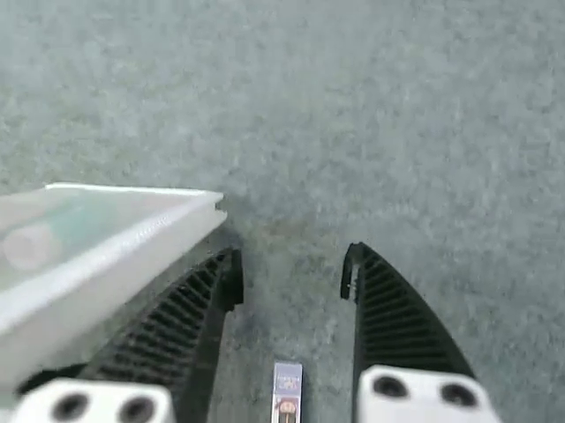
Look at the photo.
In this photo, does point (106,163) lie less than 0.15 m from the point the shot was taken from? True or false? false
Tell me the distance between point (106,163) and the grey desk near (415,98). I'd say 0.224 m.
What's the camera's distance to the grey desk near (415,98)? Somewhere near 0.294 m.
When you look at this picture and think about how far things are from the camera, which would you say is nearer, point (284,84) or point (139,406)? Point (139,406) is nearer.
